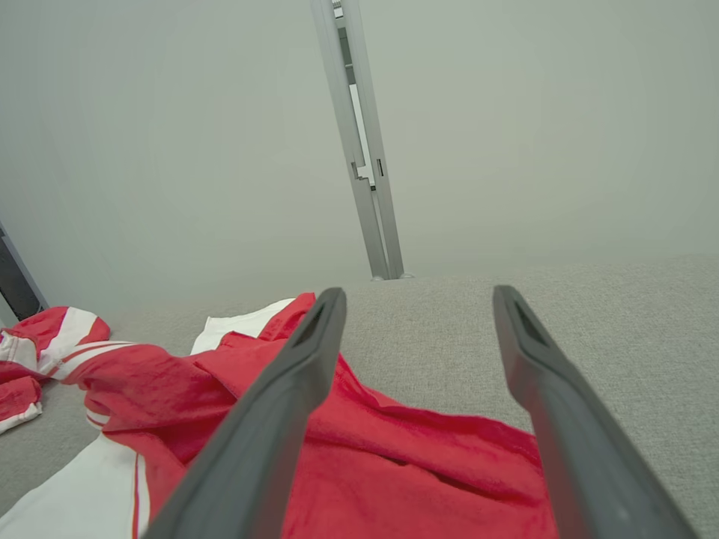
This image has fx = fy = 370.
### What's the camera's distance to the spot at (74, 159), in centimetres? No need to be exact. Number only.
92

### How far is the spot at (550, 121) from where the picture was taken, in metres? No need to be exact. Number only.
0.65

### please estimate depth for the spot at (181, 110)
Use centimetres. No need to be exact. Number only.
81

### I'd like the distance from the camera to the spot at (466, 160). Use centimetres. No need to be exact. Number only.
72

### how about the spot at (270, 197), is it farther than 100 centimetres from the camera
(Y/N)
N

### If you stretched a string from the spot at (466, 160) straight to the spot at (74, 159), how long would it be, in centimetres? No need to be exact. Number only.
90

